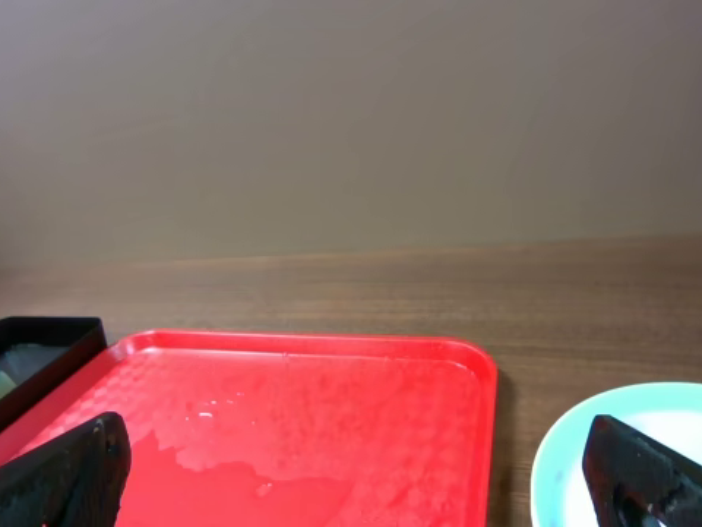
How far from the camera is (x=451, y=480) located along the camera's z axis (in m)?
0.30

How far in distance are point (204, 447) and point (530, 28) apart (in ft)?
1.68

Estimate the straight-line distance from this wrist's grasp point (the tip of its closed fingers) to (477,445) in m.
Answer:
0.25

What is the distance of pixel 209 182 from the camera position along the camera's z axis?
0.70 m

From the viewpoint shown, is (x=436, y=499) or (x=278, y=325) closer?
(x=436, y=499)

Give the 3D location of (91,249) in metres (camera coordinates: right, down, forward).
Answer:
(-0.451, -0.024, 0.828)

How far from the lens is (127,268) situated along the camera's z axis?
781 millimetres

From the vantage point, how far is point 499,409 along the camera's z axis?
0.35 metres

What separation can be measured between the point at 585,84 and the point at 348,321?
36.2 centimetres

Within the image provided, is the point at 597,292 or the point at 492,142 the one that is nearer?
the point at 597,292

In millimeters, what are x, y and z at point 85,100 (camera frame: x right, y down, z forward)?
(-388, -239, 693)

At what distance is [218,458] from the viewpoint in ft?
1.16

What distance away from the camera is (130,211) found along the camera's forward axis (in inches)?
30.09

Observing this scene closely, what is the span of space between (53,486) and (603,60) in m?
0.58

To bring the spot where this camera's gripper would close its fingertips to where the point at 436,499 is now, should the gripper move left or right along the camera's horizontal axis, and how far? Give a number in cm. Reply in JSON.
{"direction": "right", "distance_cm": 5.1}

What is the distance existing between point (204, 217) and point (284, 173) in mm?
160

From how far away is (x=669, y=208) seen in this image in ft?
1.76

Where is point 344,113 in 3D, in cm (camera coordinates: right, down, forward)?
(-0.8, -18.8, 59.3)

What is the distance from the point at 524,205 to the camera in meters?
0.58

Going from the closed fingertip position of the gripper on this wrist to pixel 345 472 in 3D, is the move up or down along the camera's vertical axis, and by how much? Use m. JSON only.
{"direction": "down", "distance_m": 0.106}

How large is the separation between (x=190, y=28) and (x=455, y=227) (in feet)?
1.39

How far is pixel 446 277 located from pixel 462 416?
23.0 cm

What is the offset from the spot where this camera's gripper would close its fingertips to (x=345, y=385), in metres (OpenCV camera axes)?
(-0.005, 0.069, 0.309)

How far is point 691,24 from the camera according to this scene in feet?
1.51

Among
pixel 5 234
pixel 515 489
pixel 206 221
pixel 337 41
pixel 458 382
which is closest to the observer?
pixel 515 489

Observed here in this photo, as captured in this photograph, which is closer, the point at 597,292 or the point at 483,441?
the point at 483,441

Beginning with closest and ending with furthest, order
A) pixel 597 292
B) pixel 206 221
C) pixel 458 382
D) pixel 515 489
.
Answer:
pixel 515 489
pixel 458 382
pixel 597 292
pixel 206 221
